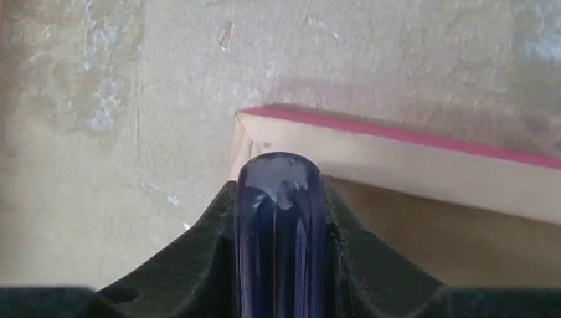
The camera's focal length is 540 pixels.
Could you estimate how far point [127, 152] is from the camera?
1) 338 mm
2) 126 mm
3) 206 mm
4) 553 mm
3) 206 mm
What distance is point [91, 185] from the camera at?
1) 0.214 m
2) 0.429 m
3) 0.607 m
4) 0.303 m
1) 0.214 m
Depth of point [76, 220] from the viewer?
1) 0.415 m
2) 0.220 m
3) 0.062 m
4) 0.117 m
2) 0.220 m
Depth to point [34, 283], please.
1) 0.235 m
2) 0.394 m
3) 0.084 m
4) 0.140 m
1) 0.235 m
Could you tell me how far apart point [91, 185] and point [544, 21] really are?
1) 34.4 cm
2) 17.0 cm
2) 17.0 cm
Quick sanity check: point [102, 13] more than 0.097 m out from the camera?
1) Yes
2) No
1) Yes
